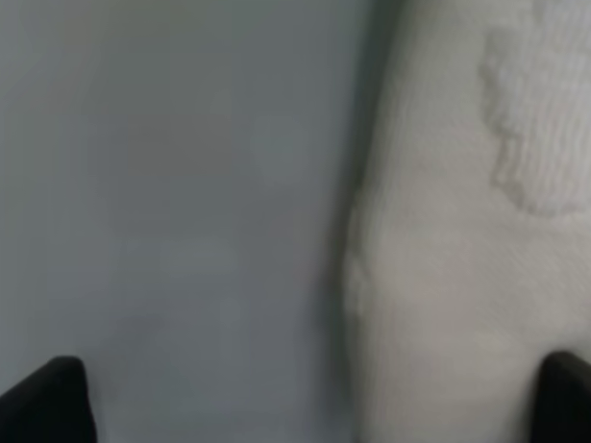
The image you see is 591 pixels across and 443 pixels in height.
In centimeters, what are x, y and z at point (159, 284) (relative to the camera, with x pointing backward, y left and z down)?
(-11.6, 2.7, 1.3)

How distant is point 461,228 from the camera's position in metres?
0.10

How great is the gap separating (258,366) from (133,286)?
0.03 m

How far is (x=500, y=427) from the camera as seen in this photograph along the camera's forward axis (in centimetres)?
11.4

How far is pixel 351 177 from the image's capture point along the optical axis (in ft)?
0.34

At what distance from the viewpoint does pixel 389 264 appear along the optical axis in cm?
10.5

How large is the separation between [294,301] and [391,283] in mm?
21

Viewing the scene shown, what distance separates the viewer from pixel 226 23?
97 millimetres

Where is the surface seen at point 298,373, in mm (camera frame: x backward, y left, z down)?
(-121, -1, 31)

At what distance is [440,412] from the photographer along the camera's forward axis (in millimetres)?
113

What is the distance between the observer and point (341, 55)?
9.7 cm

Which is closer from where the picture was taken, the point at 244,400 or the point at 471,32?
the point at 471,32

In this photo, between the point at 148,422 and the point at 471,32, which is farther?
the point at 148,422

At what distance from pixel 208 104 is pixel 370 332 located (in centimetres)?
5.0

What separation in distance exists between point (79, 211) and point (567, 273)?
0.295ft

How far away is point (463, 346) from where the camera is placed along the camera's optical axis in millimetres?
109

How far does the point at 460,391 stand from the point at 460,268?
2.5cm

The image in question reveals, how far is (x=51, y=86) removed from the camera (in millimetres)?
103

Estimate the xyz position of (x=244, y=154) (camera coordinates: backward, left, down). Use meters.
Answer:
(-0.105, 0.009, -0.012)
